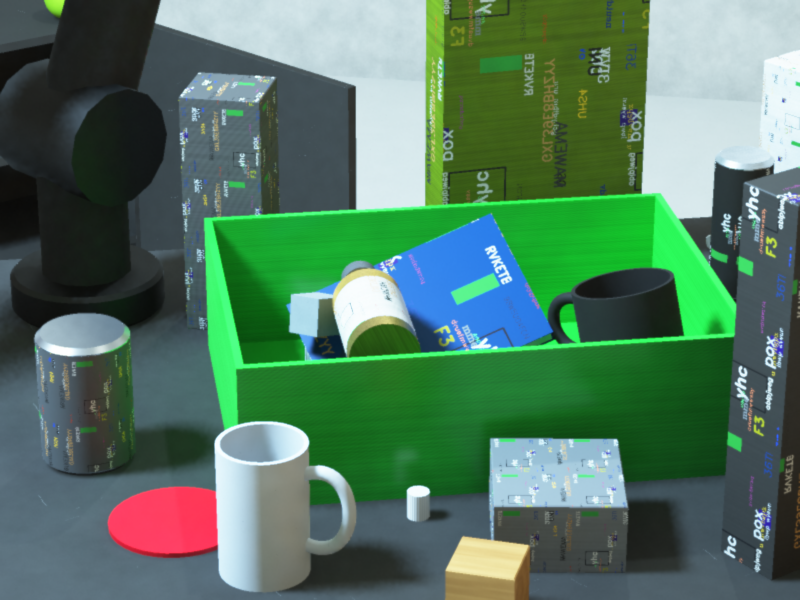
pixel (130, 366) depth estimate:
6.3 feet
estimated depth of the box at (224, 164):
6.9 feet
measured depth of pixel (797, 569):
5.9 feet
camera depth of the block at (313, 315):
6.5 feet
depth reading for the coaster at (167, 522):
6.1 feet
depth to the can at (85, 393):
6.2 feet
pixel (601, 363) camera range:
6.2 feet
